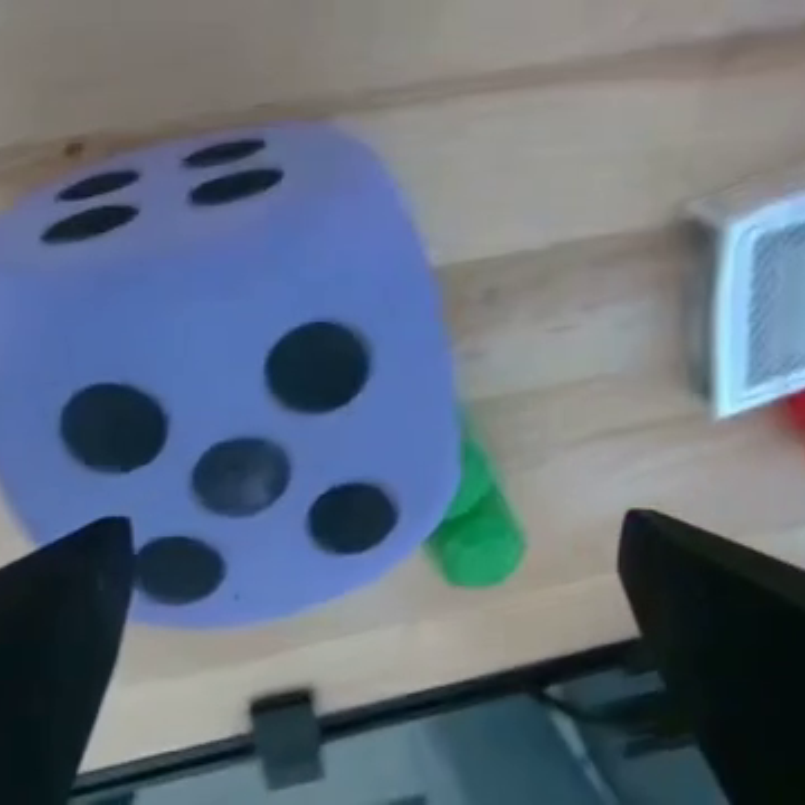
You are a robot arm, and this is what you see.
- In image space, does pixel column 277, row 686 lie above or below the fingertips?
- below
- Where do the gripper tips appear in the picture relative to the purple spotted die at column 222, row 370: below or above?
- below
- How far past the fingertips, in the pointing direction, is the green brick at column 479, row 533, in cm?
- 8.5 centimetres
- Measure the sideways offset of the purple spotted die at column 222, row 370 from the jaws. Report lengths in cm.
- left 2.3 centimetres
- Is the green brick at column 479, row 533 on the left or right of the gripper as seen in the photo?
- right
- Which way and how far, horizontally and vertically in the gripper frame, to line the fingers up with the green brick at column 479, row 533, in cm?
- right 3.9 centimetres; down 4.8 centimetres
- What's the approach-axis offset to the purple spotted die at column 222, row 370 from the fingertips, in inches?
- 0.3 inches
